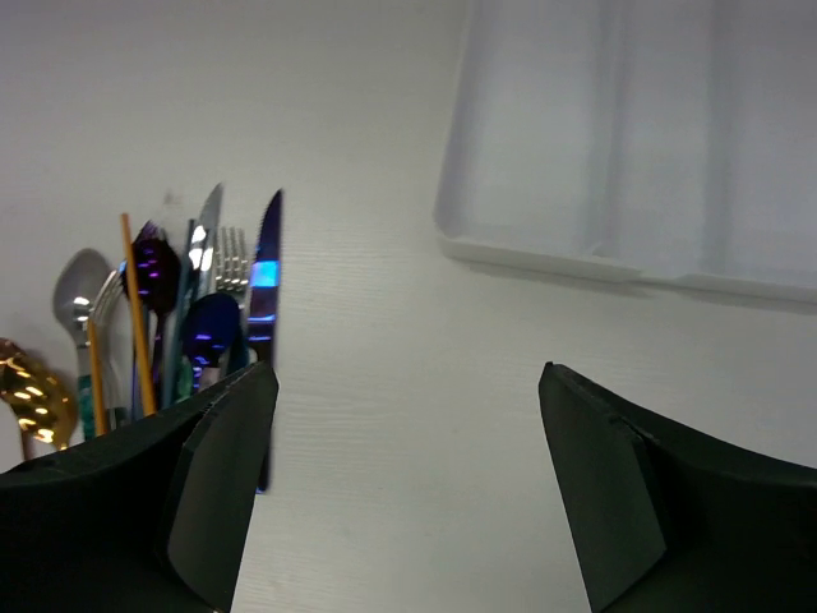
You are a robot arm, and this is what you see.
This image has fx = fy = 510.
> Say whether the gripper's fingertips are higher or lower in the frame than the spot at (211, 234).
Lower.
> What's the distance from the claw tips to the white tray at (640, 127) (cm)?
Roughly 30.1cm.
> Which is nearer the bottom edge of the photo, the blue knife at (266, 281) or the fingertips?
The fingertips.
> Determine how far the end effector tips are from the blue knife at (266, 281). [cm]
Roughly 23.7cm.
